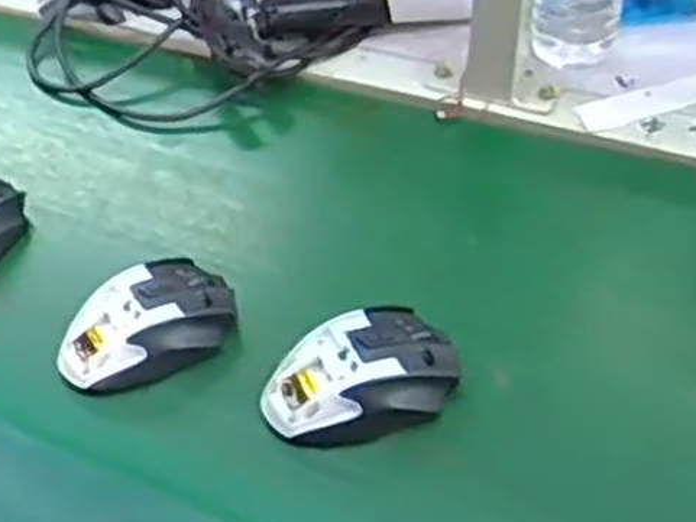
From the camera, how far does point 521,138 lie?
0.774 meters

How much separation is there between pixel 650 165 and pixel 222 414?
1.163ft

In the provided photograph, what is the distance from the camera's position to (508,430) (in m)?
0.627

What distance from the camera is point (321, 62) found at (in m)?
0.870

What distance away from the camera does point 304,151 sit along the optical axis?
79.6 cm

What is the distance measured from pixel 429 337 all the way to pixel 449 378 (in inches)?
1.15

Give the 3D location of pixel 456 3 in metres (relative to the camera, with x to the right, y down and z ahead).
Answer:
(0.087, -0.212, 0.857)

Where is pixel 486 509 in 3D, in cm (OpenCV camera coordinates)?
(7.2, 13.3, 58.3)

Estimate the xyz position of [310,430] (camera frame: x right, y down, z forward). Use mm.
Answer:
(-23, 95, 592)

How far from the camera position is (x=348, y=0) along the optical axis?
873mm

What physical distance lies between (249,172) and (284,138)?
52mm

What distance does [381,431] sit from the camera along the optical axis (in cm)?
60.4

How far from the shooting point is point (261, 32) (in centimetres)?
85.3

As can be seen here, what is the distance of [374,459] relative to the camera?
59.3 centimetres

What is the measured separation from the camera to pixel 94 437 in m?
0.586

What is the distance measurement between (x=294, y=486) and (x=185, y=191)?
0.907 ft

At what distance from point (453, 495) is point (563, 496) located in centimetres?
6.1
